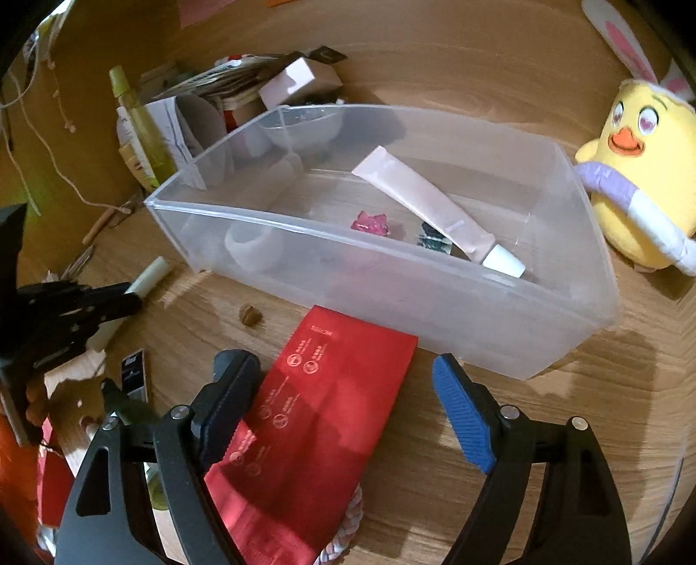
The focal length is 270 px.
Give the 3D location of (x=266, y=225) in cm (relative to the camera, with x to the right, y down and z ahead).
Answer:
(-3.1, -2.6, 10.4)

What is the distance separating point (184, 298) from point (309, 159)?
0.183m

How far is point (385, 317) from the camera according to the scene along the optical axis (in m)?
0.129

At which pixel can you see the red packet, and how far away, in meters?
[313,417], 0.096 meters

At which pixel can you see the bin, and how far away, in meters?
(435,313), 0.105 meters

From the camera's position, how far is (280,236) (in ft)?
0.353

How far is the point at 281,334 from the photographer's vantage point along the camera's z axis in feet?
0.516

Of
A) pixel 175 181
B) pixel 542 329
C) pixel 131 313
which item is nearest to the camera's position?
pixel 542 329

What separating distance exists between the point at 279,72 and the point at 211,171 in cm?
15.5

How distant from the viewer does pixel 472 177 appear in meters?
0.193

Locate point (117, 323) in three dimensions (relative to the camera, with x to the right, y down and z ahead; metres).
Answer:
(-0.194, 0.030, 0.169)

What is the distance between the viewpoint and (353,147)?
0.223 meters

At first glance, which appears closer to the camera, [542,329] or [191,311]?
[542,329]

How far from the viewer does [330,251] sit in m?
0.101

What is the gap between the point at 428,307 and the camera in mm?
104

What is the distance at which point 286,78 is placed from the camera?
0.726ft

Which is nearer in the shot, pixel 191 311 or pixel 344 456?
pixel 344 456

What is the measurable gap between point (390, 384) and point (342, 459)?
36mm

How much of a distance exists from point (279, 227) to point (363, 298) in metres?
0.049

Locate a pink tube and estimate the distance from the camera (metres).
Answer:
(426, 204), 0.167 metres
